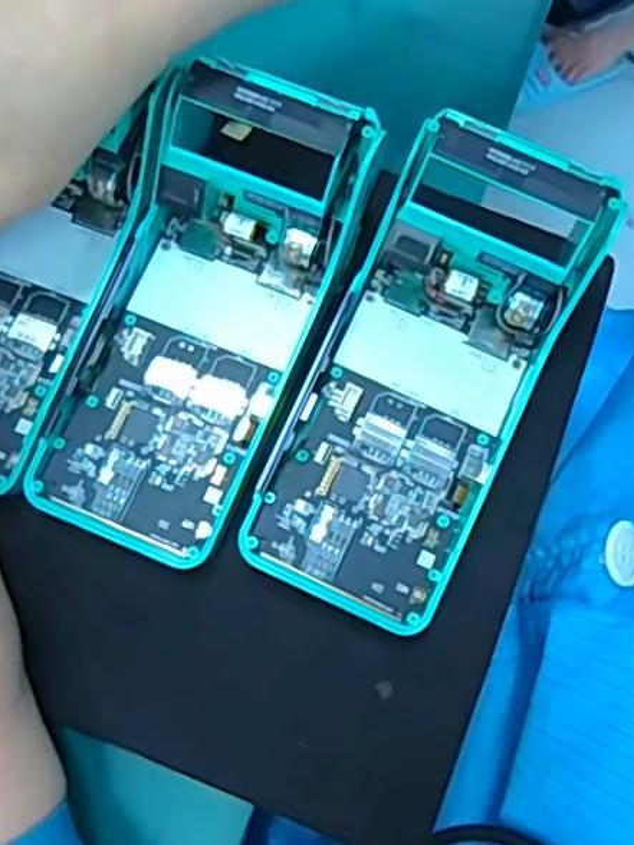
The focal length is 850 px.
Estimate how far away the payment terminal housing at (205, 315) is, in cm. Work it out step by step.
Opposite edges: (297, 85), (119, 546)
True size ~ 17.5 cm
Size in the image = sqrt((297 - 119)**2 + (546 - 85)**2) = 494 px
Depth = focal length * true size / size in the image = 850 * 17.5 / 494 = 30.1 cm
